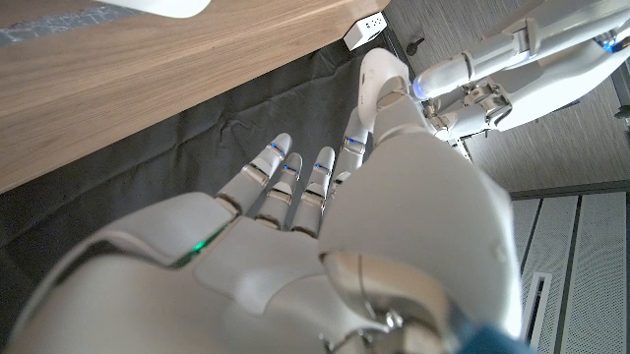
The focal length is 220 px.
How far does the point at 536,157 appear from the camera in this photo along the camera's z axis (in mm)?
1629

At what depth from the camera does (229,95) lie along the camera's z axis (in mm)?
526

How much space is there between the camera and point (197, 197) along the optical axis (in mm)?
77

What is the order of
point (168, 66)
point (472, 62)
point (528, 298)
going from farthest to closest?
point (528, 298) → point (168, 66) → point (472, 62)

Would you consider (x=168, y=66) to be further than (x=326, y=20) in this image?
No

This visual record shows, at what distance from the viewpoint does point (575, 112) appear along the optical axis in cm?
141.3

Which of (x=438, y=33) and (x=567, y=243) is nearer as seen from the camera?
(x=567, y=243)

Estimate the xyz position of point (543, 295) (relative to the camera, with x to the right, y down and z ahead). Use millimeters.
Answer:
(1222, 557, 1189)

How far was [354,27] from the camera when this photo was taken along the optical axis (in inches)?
26.35

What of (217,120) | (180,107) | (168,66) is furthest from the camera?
(217,120)

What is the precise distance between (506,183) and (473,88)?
7.097 ft

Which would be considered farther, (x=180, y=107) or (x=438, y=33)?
(x=438, y=33)

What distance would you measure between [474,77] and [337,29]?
1.906 feet

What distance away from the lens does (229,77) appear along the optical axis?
0.465m

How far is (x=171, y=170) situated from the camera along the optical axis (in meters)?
0.445

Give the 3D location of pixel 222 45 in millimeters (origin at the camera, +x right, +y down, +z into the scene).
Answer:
(-157, -210, 357)

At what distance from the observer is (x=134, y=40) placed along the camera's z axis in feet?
0.817

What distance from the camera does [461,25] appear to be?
151.7cm

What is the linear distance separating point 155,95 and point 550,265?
197.3cm

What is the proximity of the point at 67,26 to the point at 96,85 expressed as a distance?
3.45 inches

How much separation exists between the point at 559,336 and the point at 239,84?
167.7 cm

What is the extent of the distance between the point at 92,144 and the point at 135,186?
87mm

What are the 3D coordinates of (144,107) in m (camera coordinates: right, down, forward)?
(-0.292, -0.119, 0.366)
